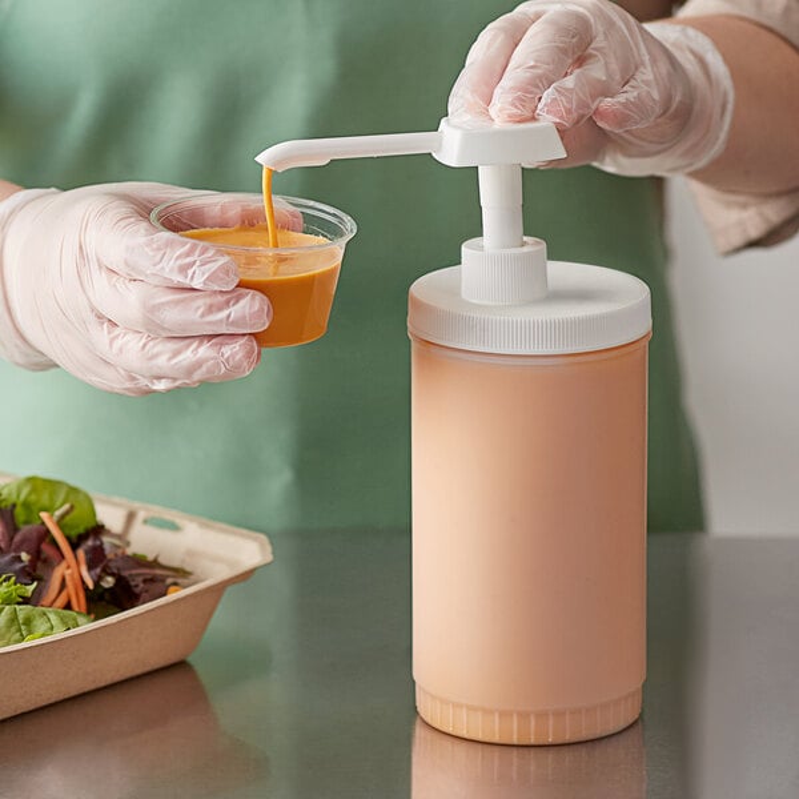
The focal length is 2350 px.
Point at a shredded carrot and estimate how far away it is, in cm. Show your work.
Pixel: (71, 563)
Edge pixels: (43, 510), (84, 611)
Size in the image = √((84 − 43)² + (611 − 510)²) = 109 px
Actual size ≈ 4.7 cm
Distance from the camera = focal length × actual size ÷ size in the image = 2350 × 4.7 ÷ 109 = 101.3 cm
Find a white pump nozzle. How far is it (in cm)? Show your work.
Pixel: (498, 192)
Edge pixels: (285, 141), (543, 245)
Size in the image = √((543 − 285)² + (245 − 141)²) = 278 px
Actual size ≈ 10.9 cm
Distance from the camera = focal length × actual size ÷ size in the image = 2350 × 10.9 ÷ 278 = 92.1 cm
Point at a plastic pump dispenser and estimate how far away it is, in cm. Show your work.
Pixel: (518, 465)
Edge pixels: (481, 124), (550, 742)
Size in the image = √((550 − 481)² + (742 − 124)²) = 622 px
Actual size ≈ 24.7 cm
Distance from the camera = focal length × actual size ÷ size in the image = 2350 × 24.7 ÷ 622 = 93.3 cm
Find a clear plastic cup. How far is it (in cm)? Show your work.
Pixel: (268, 265)
Edge pixels: (188, 196), (332, 297)
Size in the image = √((332 − 188)² + (297 − 196)²) = 176 px
Actual size ≈ 6.9 cm
Distance from the camera = focal length × actual size ÷ size in the image = 2350 × 6.9 ÷ 176 = 92.1 cm
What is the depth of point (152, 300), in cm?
92.4
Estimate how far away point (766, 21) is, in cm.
127.1
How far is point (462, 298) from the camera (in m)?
0.933
